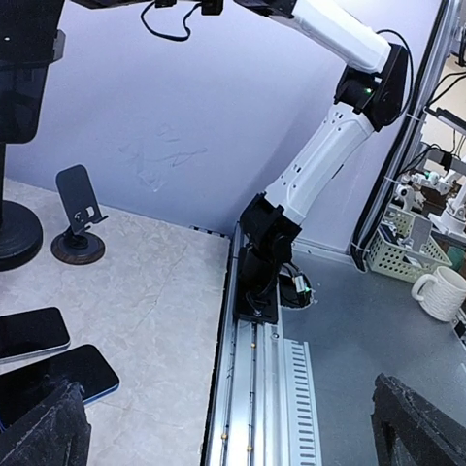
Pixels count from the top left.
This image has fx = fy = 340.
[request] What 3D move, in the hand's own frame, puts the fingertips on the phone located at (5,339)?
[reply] Left: 26.4 cm; down: 17.7 cm; forward: 18.9 cm.
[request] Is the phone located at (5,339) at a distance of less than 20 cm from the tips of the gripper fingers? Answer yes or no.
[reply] No.
